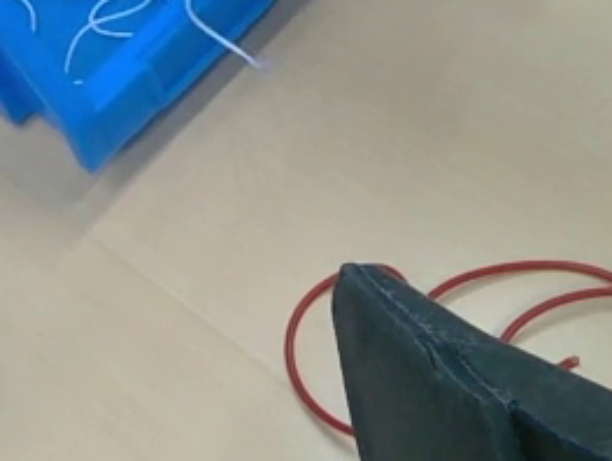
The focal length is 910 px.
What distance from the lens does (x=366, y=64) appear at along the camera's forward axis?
40.5 centimetres

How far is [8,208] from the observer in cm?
37.7

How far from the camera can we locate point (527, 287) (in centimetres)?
35.8

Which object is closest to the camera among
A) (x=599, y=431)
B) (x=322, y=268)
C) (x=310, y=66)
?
(x=599, y=431)

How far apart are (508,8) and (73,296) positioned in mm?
226

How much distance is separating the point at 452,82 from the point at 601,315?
113 mm

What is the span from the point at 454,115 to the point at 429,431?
29.2cm

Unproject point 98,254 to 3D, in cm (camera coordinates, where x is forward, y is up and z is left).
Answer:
(36.7, -1.0, 8.5)

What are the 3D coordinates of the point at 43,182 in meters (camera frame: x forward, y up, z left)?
(0.383, 0.021, 0.114)

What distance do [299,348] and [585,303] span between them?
4.12 inches

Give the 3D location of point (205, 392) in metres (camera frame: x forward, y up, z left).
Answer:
(0.342, -0.060, 0.038)

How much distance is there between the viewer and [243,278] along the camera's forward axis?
36.2cm

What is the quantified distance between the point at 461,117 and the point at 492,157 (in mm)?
22

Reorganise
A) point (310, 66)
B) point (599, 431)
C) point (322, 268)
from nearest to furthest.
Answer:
point (599, 431) < point (322, 268) < point (310, 66)

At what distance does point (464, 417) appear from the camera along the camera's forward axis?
101 millimetres

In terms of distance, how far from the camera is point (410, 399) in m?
0.12

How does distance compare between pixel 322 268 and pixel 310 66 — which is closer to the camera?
pixel 322 268

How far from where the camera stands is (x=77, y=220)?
374mm

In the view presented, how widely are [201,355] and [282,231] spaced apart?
0.06m

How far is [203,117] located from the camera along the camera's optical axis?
0.40 m

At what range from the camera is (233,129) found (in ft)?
1.28

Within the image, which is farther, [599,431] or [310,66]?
[310,66]
